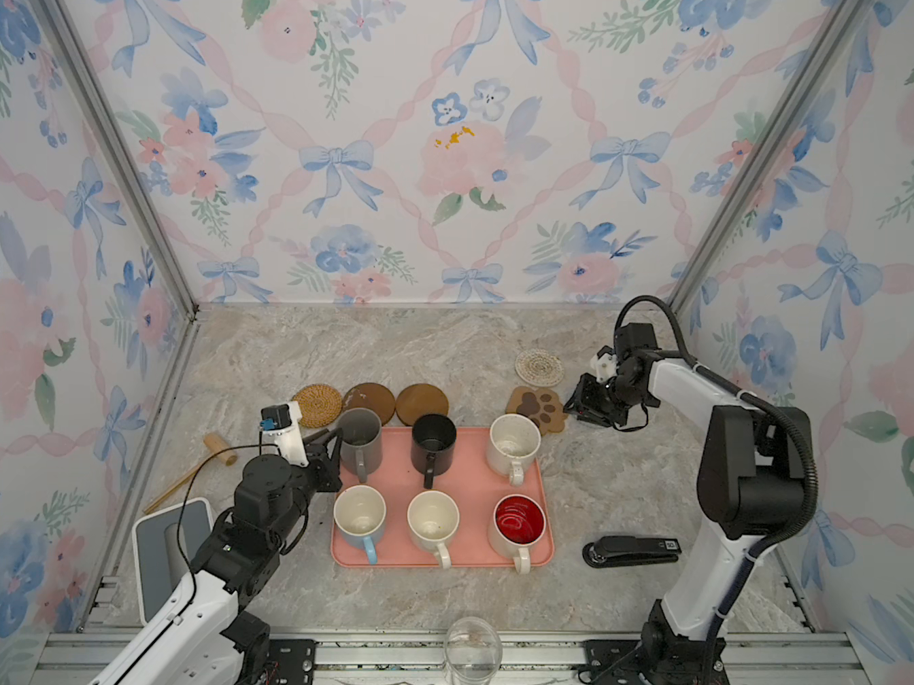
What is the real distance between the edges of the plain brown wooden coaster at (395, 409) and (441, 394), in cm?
10.3
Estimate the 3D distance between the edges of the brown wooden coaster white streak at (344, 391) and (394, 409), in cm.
11.3
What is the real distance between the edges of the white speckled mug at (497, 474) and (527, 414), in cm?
12.1
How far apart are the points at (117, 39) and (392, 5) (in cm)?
44.3
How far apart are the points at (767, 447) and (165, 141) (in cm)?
105.7
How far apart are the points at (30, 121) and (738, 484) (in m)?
1.057
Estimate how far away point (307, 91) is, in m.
0.885
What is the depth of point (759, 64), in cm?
84.5
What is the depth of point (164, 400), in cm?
110.8
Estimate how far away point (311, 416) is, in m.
1.026
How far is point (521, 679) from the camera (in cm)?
75.0
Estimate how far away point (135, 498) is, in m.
0.948
